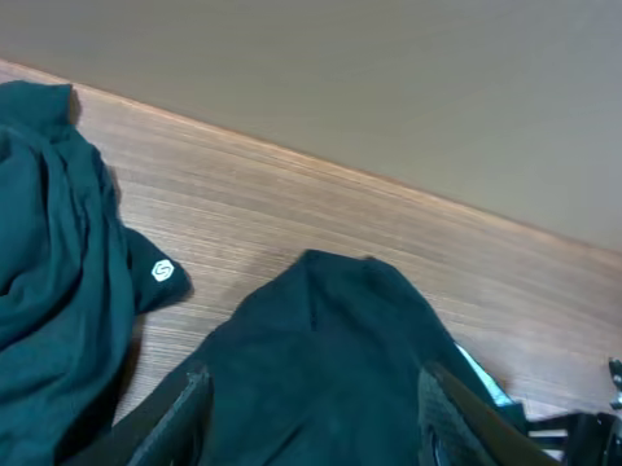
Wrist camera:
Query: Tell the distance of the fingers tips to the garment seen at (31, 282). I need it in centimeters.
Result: The gap is 28.3 centimeters.
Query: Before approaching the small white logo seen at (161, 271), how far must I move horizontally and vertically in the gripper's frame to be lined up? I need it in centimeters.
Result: The gripper should go 14.0 centimeters left and 12.2 centimeters down.
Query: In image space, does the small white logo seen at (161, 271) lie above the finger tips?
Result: Yes.
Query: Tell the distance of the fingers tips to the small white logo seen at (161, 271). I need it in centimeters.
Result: The gap is 31.1 centimeters.
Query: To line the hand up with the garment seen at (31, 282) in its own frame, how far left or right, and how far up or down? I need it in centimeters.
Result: The in-plane displacement from the gripper axis to the garment seen at (31, 282) amounts to 20.2 centimeters left and 8.8 centimeters down.
